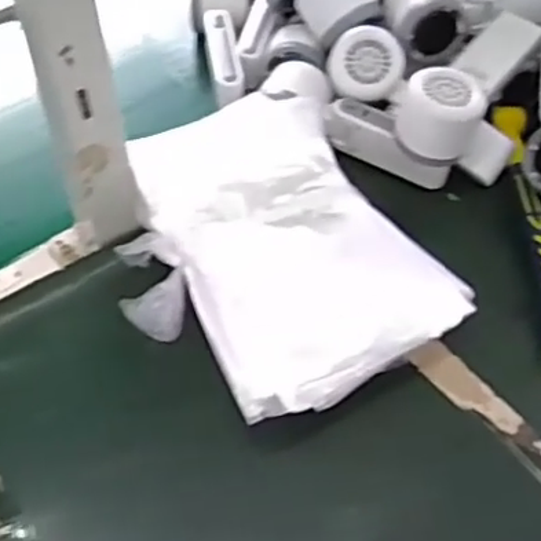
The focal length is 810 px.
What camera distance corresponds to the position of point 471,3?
0.694m

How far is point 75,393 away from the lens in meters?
0.548

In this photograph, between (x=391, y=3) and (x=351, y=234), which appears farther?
(x=391, y=3)

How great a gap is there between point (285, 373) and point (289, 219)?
11.9 centimetres

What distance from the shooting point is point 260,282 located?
0.530 metres

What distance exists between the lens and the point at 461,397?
0.550 metres

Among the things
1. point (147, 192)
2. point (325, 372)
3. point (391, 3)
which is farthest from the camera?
point (391, 3)

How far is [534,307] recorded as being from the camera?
586 mm

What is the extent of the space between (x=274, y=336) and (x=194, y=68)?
14.49 inches

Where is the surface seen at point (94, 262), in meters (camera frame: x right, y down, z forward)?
(-0.128, -0.006, 0.589)

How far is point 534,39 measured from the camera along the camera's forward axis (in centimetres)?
66.9

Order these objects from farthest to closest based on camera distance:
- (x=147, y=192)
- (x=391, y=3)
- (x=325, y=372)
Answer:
(x=391, y=3) → (x=147, y=192) → (x=325, y=372)

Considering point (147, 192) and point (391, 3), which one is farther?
point (391, 3)

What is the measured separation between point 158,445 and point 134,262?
0.127 metres

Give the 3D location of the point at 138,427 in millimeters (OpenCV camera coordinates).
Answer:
(-90, 106, 548)

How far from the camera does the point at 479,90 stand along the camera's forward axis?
61.1 centimetres

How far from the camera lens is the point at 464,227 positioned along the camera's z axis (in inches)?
25.48

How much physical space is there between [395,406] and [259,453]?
97mm

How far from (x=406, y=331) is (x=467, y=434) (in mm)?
80

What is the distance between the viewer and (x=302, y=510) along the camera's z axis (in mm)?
525

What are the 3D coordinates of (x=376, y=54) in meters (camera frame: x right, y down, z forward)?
(0.085, -0.173, 0.656)

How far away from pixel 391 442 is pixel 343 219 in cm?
15.7

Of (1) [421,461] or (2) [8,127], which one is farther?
(2) [8,127]
